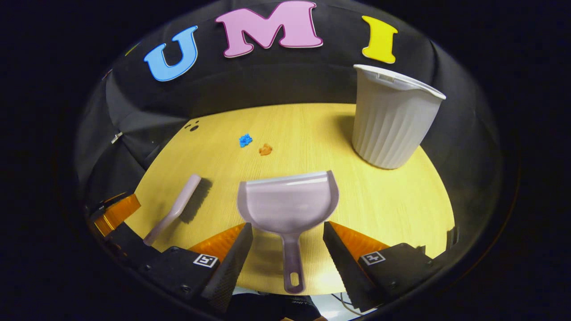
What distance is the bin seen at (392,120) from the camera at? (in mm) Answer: 195mm
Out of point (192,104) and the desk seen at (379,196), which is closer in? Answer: the desk seen at (379,196)
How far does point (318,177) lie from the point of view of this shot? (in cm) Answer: 29.8cm
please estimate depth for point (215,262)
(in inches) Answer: 2.4in
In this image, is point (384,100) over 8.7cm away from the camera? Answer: yes
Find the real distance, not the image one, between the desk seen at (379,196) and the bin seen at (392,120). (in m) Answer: 0.181m
